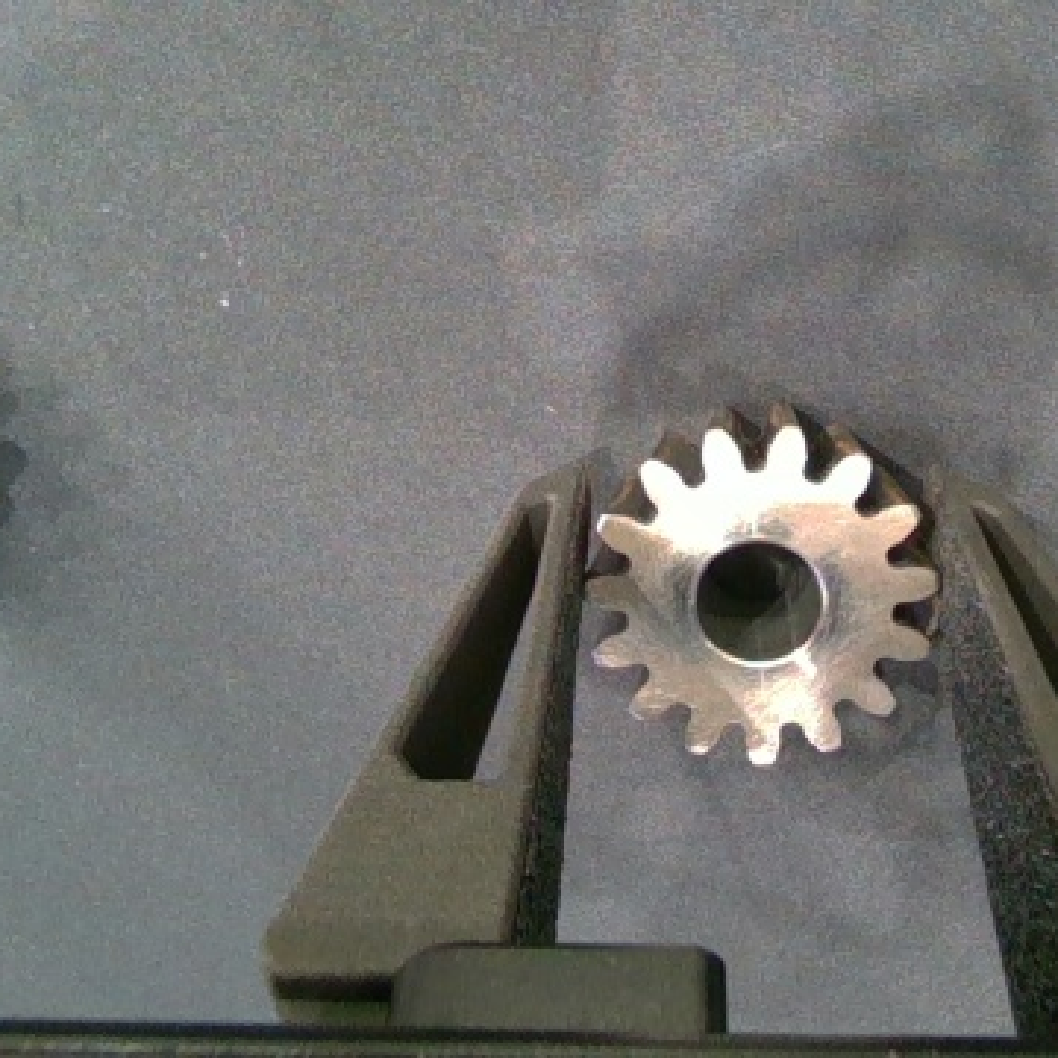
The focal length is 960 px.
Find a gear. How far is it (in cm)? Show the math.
Location: (762, 586)
Opposite edges: (743, 728), (787, 408)
Size in pixels = √((787 - 743)² + (728 - 408)²) = 323 px
True size ≈ 4.2 cm
Depth = focal length × true size / size in pixels = 960 × 4.2 / 323 = 12.5 cm
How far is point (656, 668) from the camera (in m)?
0.124
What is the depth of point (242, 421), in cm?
13.5
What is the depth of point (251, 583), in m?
0.141
